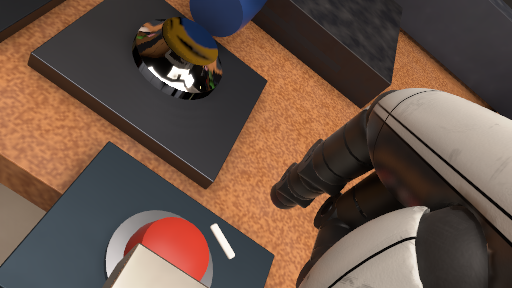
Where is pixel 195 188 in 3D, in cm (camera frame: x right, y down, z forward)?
(-8.3, 6.1, 59.7)

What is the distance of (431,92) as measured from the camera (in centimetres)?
14.6

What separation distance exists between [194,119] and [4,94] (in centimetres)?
23.8

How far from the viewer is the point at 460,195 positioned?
0.10 meters

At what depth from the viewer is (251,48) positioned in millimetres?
840

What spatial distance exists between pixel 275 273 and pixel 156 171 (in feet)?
0.70

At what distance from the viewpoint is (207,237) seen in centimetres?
53.7

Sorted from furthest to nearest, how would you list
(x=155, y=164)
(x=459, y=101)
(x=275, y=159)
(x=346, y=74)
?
1. (x=346, y=74)
2. (x=275, y=159)
3. (x=155, y=164)
4. (x=459, y=101)

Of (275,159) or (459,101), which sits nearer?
(459,101)

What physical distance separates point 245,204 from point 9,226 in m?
0.49

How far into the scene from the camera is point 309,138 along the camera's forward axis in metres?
0.79

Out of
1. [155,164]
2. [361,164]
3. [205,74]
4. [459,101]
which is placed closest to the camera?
[459,101]

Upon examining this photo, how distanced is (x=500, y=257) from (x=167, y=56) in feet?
1.85

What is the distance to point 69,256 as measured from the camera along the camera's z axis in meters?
0.44

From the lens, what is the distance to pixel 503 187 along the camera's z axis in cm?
9.2

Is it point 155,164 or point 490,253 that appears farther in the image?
point 155,164

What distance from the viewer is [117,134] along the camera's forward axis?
22.56 inches

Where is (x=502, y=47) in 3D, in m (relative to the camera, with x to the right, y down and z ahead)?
(0.700, -0.274, 1.239)

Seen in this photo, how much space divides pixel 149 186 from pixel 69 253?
12.3 centimetres

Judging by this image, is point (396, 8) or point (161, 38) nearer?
point (161, 38)

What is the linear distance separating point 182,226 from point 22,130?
0.22 metres

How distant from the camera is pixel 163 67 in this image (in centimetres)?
60.8

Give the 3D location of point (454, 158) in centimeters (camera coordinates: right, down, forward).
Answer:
(5.0, 0.4, 10.9)
